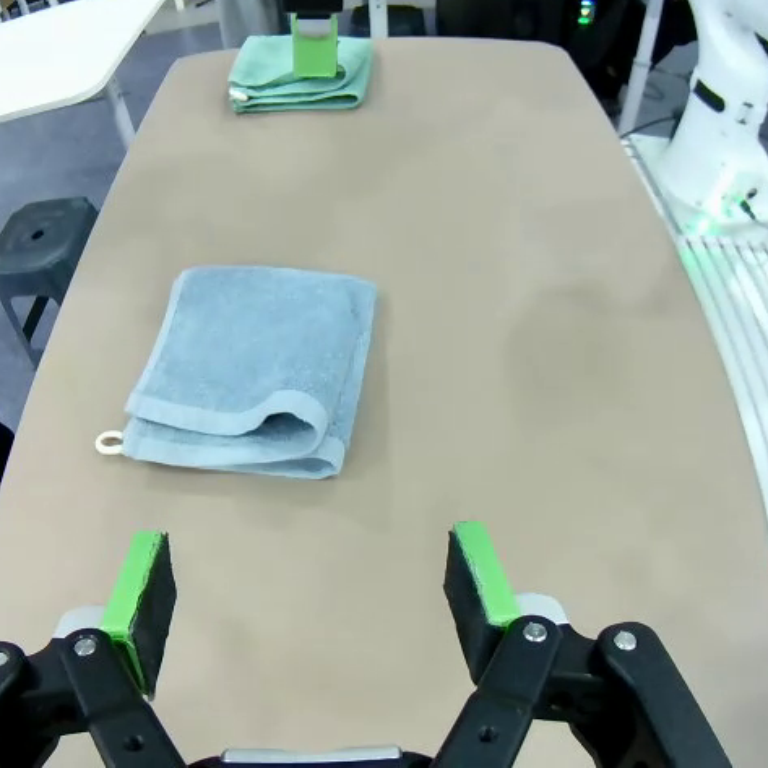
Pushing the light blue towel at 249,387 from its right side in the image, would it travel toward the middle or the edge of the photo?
the edge
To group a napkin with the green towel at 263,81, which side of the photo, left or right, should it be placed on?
left
